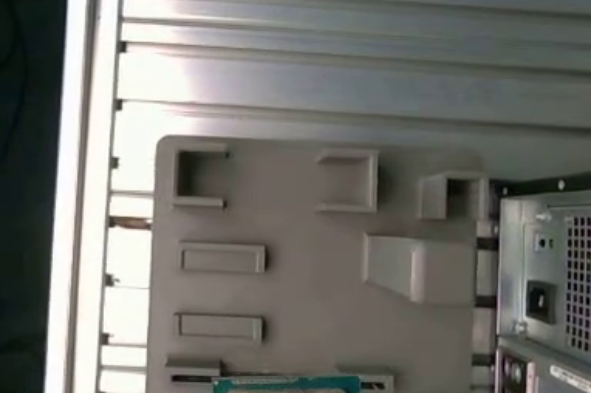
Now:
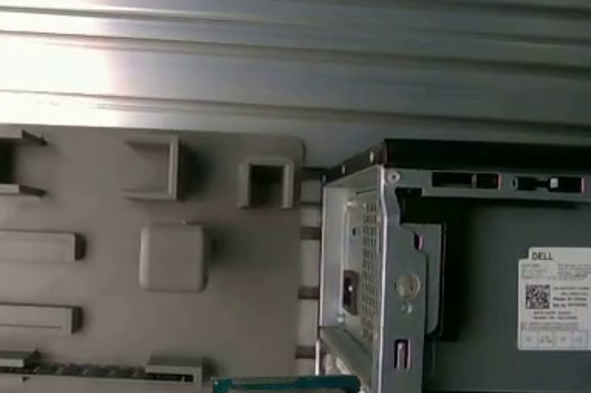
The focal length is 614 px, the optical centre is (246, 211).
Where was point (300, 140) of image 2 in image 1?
[477, 153]
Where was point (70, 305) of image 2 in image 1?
[258, 315]
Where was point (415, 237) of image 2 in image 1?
out of view
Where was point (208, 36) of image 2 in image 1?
[384, 51]
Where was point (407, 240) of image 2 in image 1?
out of view
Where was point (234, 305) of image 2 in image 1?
[414, 314]
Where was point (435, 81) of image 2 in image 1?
out of view
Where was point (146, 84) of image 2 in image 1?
[324, 98]
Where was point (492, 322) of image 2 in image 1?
out of view
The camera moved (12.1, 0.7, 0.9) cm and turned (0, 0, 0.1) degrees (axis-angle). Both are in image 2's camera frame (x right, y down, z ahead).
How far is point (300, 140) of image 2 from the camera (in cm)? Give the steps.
In image 1: (477, 153)
Lens distortion: small
Without the rotation = (477, 153) rotated by (0, 0, -0.1) degrees = (477, 153)
Parallax in x = 477 - 300 = 177 px
Pixels from centre = 477 - 246 = 231 px
Depth = (focal length * move right - pixels from centre * move ahead) / parallax = (614 * 12.1 - 231 * 0.9) / 177 = (7429.4 - 207.9) / 177 = 7221.5 / 177 = 40.8 cm
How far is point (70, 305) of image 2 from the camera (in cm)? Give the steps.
In image 1: (258, 315)
Lens distortion: small
Without the rotation = (258, 315) rotated by (0, 0, -0.1) degrees = (258, 315)
Parallax in x = 258 - 70 = 188 px
Pixels from centre = 258 - 246 = 12 px
Depth = (focal length * move right - pixels from centre * move ahead) / parallax = (614 * 12.1 - 12 * 0.9) / 188 = (7429.4 - 10.8) / 188 = 7418.6 / 188 = 39.5 cm
